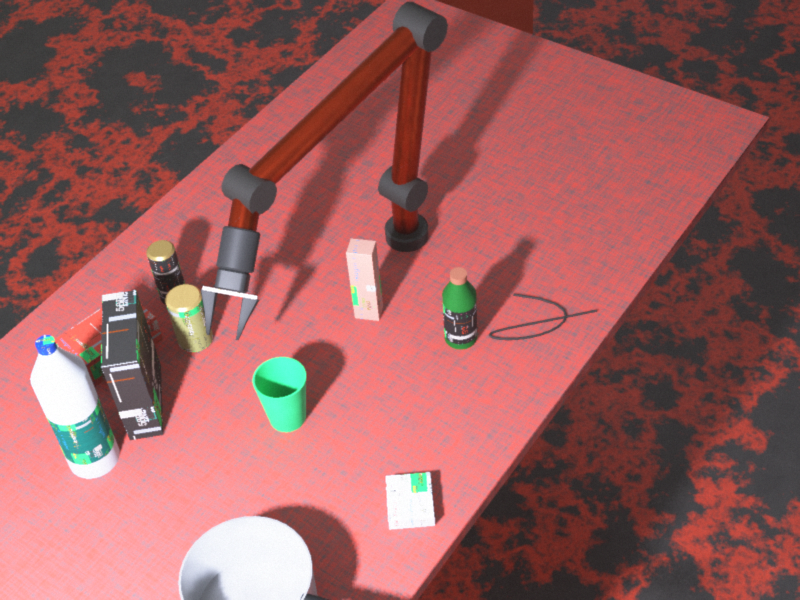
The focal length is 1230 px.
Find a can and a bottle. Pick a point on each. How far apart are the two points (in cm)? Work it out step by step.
Can: at (164, 267), depth ~ 228.2 cm
Bottle: at (459, 311), depth ~ 217.1 cm
Gap in the image plane ~ 54.6 cm
Depth gap = 228.2 - 217.1 = 11.1 cm
Straight-line distance = sqrt(gap in the image plane**2 + depth gap**2) = sqrt(54.6**2 + 11.1**2) = 55.7 cm
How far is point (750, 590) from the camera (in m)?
2.82
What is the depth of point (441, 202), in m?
2.51
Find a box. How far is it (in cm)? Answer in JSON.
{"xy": [365, 279], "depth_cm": 222.7}
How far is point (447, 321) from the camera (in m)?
2.21
